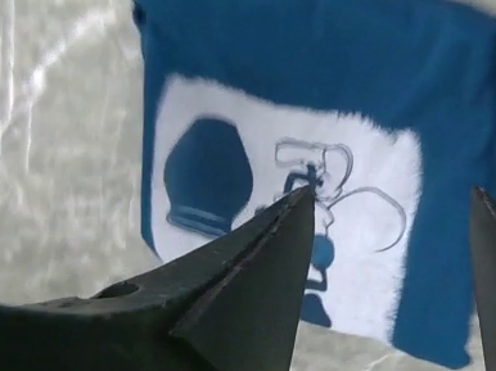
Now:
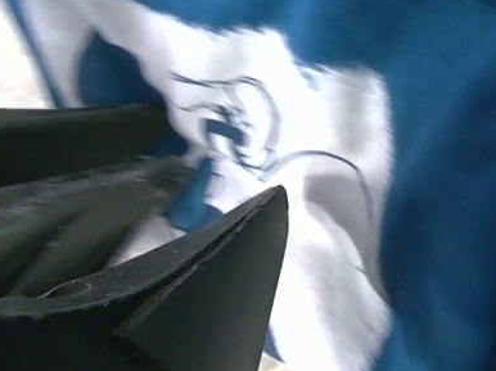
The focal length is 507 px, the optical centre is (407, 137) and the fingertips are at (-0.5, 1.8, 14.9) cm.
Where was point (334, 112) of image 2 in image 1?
[387, 164]
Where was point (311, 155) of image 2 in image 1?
[367, 191]
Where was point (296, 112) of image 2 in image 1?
[363, 164]
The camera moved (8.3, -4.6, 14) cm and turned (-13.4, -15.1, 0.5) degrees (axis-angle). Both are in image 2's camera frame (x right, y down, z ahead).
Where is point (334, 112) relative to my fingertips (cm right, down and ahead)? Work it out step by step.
In image 1: (387, 164)
Lens distortion: small
Without the rotation = (387, 164) rotated by (13.4, 15.1, -0.5) degrees = (524, 42)
Shift in x = 524 - 334 = 190 px
Pixels from centre = 524 - 407 = 117 px
Depth = (focal length * move right - pixels from centre * move ahead) / shift = (507 * 8.3 - 117 * 14) / 190 = (4208.1 - 1638) / 190 = 2570.1 / 190 = 13.5 cm
Right of the camera = (x - centre x) * depth / focal length = (334 - 407) * 13.5 / 507 = -1.9 cm
Down from the camera = (y - centre y) * depth / focal length = (112 - 137) * 13.5 / 507 = -0.7 cm
Offset = (right, down, depth) - fingertips = (-1.9, -0.7, 13.5) - (-0.5, 1.8, 14.9) = (-1.4, -2.5, -1.4) cm
Would the fingertips close on that exact spot? no
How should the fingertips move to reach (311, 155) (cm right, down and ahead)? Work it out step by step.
In image 1: (367, 191)
Lens distortion: small
Without the rotation = (367, 191) rotated by (13.4, 15.1, -0.5) degrees = (502, 71)
Shift in x = 502 - 311 = 191 px
Pixels from centre = 502 - 407 = 95 px
Depth = (focal length * move right - pixels from centre * move ahead) / shift = (507 * 8.3 - 95 * 14) / 191 = (4208.1 - 1330) / 191 = 2878.1 / 191 = 15.1 cm
Right of the camera = (x - centre x) * depth / focal length = (311 - 407) * 15.1 / 507 = -2.9 cm
Down from the camera = (y - centre y) * depth / focal length = (155 - 137) * 15.1 / 507 = 0.5 cm
Offset = (right, down, depth) - fingertips = (-2.9, 0.5, 15.1) - (-0.5, 1.8, 14.9) = (-2.4, -1.3, 0.2) cm
Would the fingertips close on that exact spot? maybe
